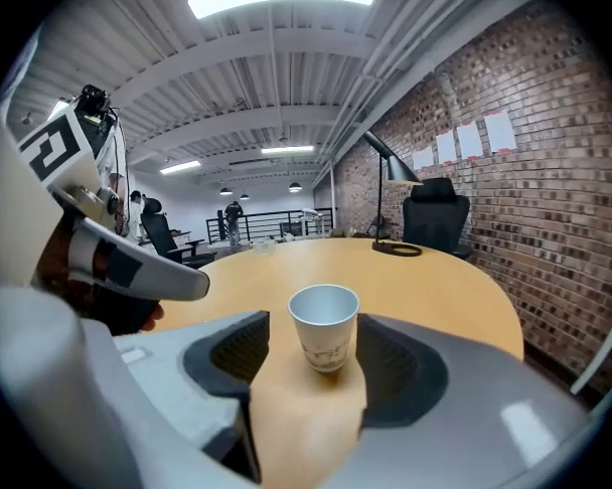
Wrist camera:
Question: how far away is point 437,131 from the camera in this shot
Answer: 98.8 cm

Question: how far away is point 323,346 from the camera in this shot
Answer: 13.6 cm

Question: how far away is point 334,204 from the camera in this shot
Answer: 482.1 cm

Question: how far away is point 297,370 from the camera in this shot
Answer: 16.0 cm

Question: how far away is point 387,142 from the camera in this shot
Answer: 187.6 cm

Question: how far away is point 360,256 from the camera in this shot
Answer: 57.5 cm

